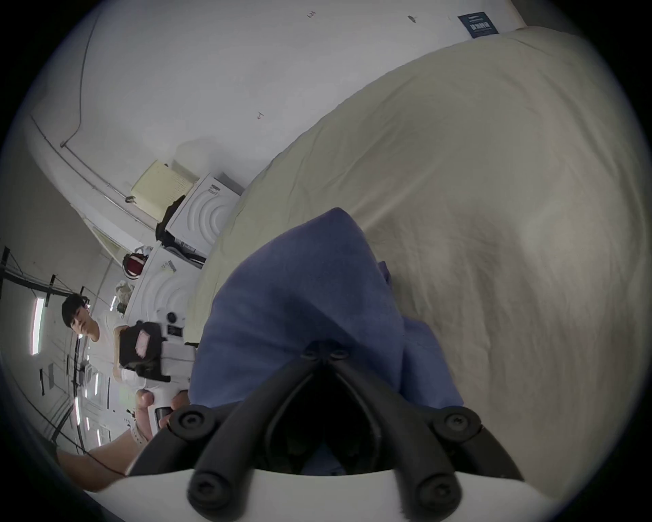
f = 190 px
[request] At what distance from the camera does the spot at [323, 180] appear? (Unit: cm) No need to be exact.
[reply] 28 cm.
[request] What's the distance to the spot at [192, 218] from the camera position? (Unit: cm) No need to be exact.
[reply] 105 cm.
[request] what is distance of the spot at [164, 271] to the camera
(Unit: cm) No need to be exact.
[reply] 86 cm.
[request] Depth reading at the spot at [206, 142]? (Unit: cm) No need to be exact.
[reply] 106 cm.
